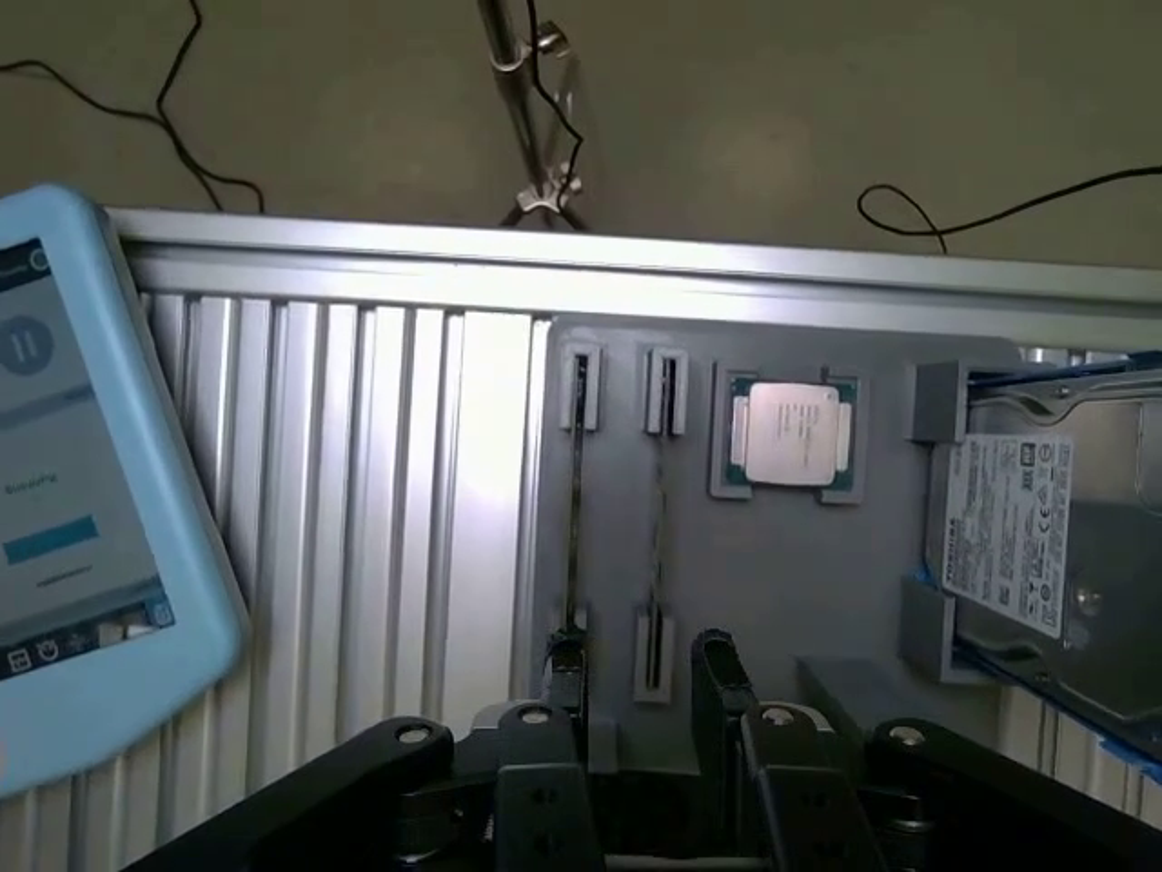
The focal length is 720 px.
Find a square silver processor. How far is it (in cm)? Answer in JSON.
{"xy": [790, 436], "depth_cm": 29.5}
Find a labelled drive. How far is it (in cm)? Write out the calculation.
Pixel: (1006, 536)
Edges: (1043, 371), (1043, 696)
Span in pixels = 696 − 371 = 325 px
Real span ≈ 10.5 cm
Depth = focal length × real span ÷ span in pixels = 720 × 10.5 ÷ 325 = 23.3 cm
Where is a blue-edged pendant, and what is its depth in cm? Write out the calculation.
Pixel: (73, 489)
Edges: (124, 258), (124, 751)
Span in pixels = 751 − 258 = 493 px
Real span ≈ 20.2 cm
Depth = focal length × real span ÷ span in pixels = 720 × 20.2 ÷ 493 = 29.5 cm
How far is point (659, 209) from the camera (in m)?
1.173
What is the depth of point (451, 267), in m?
0.320
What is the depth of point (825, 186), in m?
1.175
